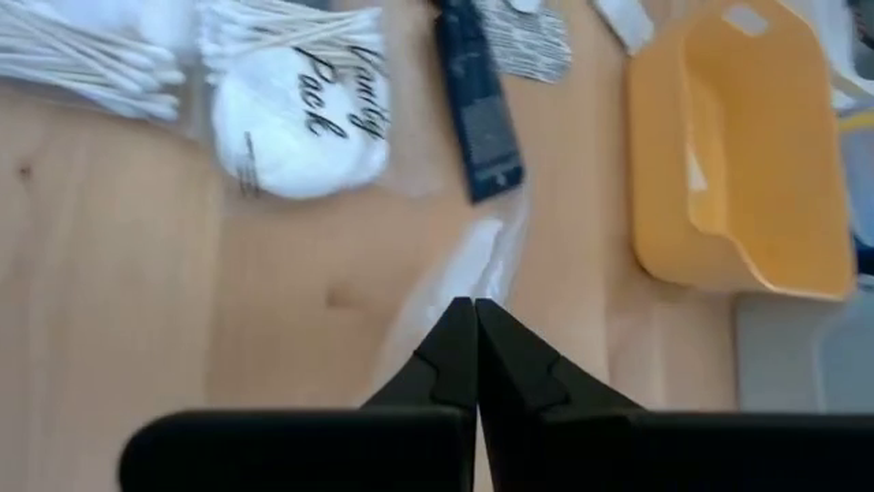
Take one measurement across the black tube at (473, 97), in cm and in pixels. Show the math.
True size ≈ 3.0 cm
Edge pixels: (449, 103), (501, 92)
Size in pixels = √((501 − 449)² + (103 − 92)²) = 53 px
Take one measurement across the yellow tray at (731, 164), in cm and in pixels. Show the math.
True size ≈ 15.4 cm
Edge pixels: (629, 155), (839, 148)
Size in pixels = √((839 − 629)² + (155 − 148)²) = 210 px
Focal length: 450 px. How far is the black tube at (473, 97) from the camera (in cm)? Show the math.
Distance from the camera = focal length × true size / size in pixels = 450 × 3.0 / 53 = 25.5 cm
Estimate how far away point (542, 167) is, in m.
0.282
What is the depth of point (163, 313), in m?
0.171
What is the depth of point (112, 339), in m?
0.162
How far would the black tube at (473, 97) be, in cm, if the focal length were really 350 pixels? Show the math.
Distance from the camera = focal length × true size / size in pixels = 350 × 3.0 / 53 = 19.8 cm
